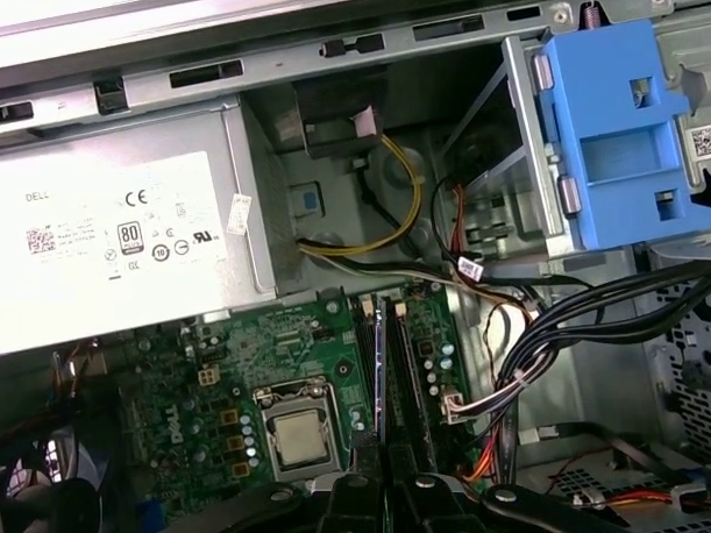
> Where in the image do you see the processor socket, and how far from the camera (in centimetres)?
(300, 436), 31 cm
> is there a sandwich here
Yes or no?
No
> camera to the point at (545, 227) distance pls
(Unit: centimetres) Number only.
18
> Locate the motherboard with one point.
(218, 382)
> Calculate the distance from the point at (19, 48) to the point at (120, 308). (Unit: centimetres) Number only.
10
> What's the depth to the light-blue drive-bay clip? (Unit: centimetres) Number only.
17
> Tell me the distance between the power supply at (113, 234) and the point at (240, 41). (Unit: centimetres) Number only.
9
